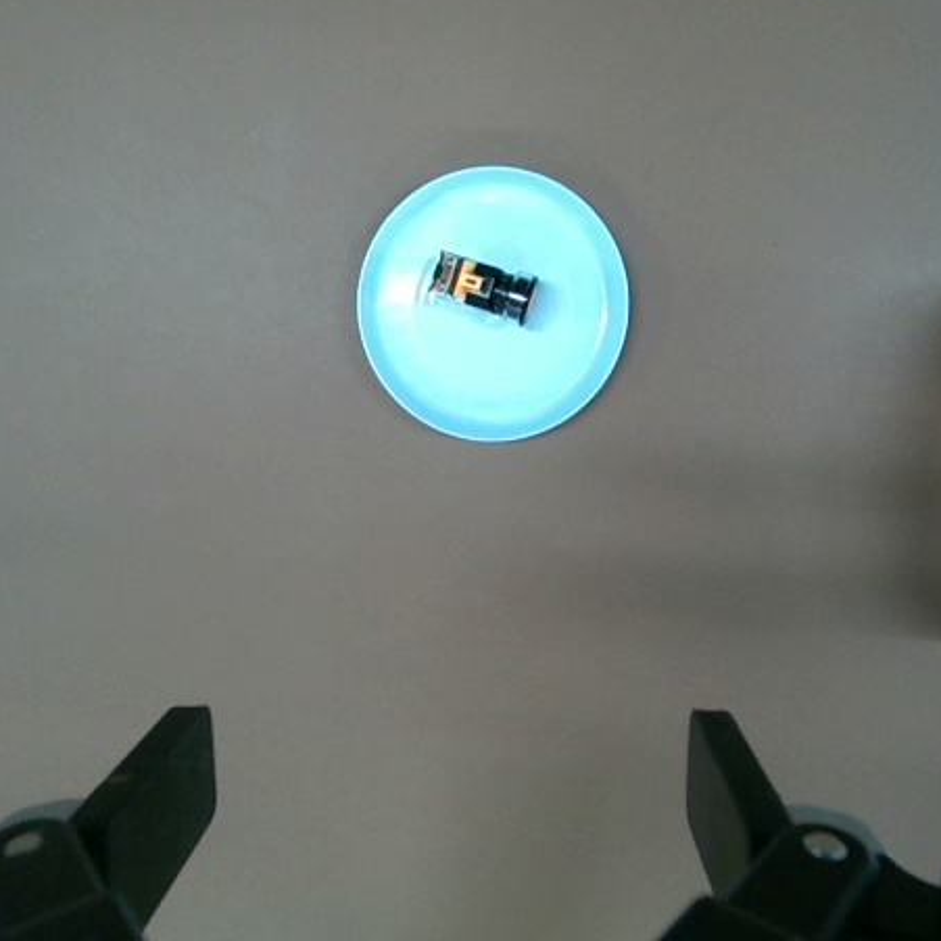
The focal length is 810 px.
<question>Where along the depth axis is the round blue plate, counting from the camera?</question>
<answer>As far as I can tell, the round blue plate is 57.0 centimetres from the camera.</answer>
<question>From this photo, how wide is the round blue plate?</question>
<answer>Measured across, the round blue plate comes to 18.6 centimetres.</answer>
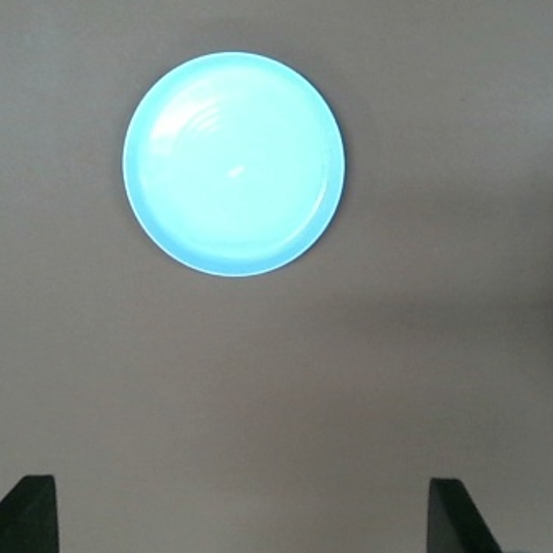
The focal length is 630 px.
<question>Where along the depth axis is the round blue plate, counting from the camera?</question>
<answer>As far as I can tell, the round blue plate is 53.7 centimetres from the camera.</answer>
